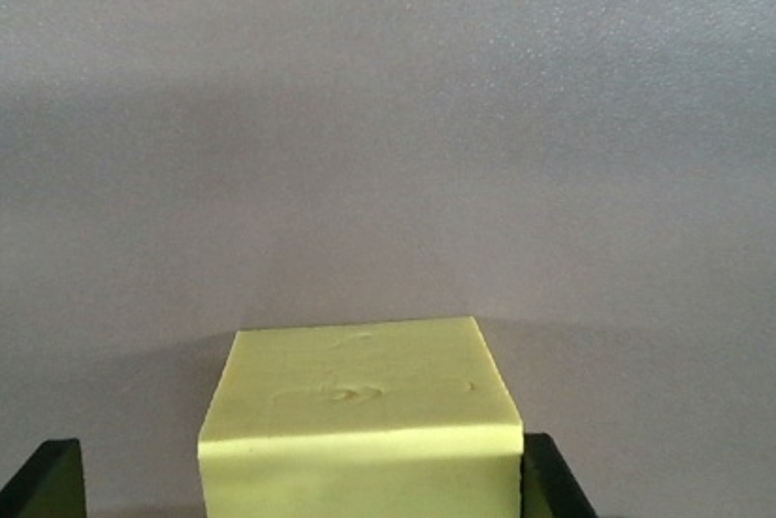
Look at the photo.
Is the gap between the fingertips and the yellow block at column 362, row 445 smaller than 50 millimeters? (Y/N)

Y

